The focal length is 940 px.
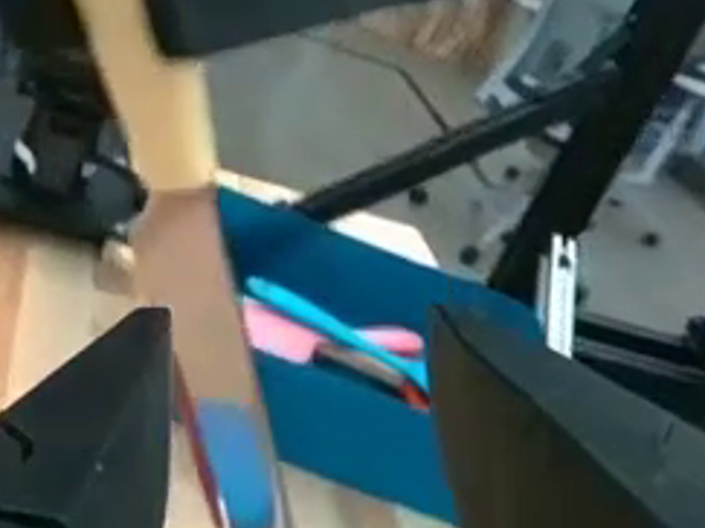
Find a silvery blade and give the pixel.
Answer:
[236,483]

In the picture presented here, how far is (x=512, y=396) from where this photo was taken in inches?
3.41

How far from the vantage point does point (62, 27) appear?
11.3cm

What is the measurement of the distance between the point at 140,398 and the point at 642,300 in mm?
3564

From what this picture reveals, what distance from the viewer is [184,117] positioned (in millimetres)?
118

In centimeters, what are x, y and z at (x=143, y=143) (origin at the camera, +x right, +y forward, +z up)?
(-2.7, 12.0, 1.6)

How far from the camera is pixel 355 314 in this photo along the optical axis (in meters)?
0.676

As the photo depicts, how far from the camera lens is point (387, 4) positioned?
0.143 metres

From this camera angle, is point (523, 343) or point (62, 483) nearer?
point (62, 483)

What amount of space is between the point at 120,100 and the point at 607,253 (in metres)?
3.778

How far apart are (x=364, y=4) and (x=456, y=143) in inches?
21.38

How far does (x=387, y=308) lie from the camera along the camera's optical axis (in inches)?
26.72

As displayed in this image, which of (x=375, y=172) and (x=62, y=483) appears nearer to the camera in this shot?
(x=62, y=483)

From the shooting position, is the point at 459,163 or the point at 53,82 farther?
the point at 459,163

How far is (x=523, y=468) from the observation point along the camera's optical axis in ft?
0.279

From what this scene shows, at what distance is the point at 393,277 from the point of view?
67.7cm

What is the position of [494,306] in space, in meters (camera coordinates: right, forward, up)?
(0.097, 0.690, -0.028)

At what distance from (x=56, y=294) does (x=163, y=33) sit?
1.635 feet
